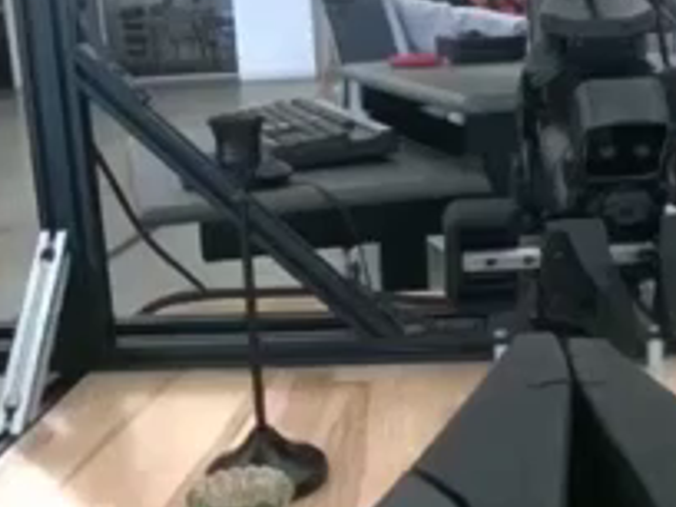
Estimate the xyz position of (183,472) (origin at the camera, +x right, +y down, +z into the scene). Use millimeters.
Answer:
(-85, 124, 641)

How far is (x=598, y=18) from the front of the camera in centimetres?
57.4

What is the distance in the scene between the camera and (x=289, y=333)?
2.677ft

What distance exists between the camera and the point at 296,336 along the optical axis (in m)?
0.815

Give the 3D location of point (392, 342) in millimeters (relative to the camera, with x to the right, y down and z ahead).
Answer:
(42, 64, 789)

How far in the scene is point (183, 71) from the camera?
4997mm

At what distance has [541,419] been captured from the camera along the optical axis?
0.272ft

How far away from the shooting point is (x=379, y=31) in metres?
3.582

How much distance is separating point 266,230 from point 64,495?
0.237 meters

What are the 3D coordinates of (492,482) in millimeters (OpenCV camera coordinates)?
(11, 15, 73)

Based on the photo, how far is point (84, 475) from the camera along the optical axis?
2.129ft

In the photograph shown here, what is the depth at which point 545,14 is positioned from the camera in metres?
0.600

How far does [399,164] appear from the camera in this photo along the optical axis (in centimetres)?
119.3
